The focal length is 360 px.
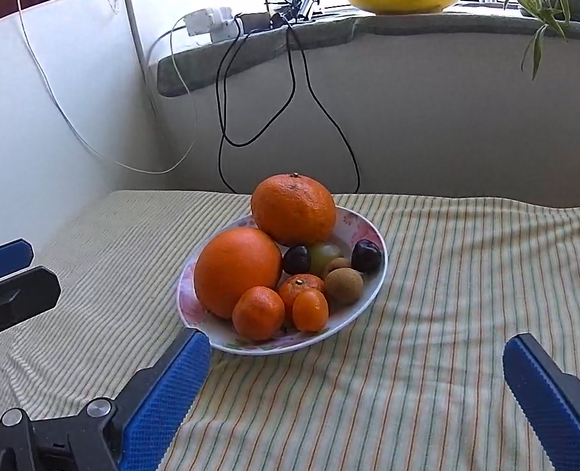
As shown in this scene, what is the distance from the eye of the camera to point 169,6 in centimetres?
65.7

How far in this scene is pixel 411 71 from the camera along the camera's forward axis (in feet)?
1.49

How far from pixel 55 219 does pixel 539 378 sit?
26.34 inches

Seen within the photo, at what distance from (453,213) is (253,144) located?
41.6 cm

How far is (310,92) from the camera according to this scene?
0.52 metres

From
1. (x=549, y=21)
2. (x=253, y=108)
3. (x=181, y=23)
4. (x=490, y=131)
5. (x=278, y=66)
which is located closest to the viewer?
(x=549, y=21)

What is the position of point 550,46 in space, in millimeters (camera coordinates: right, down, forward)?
(342, -266, 337)

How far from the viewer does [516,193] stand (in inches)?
19.27

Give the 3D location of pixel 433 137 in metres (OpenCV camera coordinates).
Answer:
(0.217, -0.153, 0.501)

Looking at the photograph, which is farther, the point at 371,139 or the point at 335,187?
the point at 335,187

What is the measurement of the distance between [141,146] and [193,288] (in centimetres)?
51.4

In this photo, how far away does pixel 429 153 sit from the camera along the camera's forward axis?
1.707 feet

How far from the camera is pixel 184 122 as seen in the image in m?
0.68

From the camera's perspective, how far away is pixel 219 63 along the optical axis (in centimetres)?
57.1

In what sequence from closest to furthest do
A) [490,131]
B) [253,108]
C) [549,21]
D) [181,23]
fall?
[549,21], [490,131], [253,108], [181,23]

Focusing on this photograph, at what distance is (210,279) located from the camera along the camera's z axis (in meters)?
0.26

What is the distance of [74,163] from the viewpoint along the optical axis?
0.56 metres

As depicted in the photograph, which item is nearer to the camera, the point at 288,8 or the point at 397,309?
the point at 397,309

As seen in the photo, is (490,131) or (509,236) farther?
(490,131)

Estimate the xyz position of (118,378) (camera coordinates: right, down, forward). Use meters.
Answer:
(-0.153, 0.120, 0.263)

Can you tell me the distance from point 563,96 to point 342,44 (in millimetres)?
339

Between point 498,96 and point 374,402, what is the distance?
448mm

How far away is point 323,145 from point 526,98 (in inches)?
13.35
